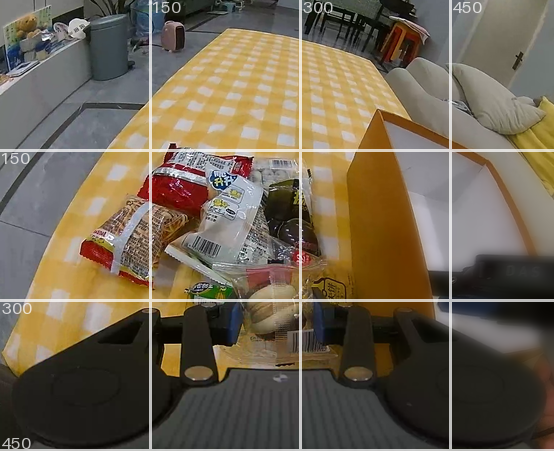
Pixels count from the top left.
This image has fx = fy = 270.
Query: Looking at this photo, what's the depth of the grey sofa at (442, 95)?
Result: About 88.7 cm from the camera.
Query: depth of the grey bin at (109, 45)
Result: Somewhere near 107.5 cm.
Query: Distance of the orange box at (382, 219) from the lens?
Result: Maybe 24.3 cm.
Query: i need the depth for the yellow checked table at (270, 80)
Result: The depth is 54.7 cm.
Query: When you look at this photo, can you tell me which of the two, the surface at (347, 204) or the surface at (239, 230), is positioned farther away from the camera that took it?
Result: The surface at (347, 204) lies farther out.
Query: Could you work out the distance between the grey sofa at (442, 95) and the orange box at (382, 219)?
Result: Estimated: 102.8 cm.
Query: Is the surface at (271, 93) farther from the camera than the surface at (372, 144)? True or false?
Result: true
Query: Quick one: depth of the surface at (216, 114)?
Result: That's 42.3 cm.
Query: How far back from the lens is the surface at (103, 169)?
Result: Close to 30.5 cm.
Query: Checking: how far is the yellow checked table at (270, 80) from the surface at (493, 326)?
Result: 62.1 cm
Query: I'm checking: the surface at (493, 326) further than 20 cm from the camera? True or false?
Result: true
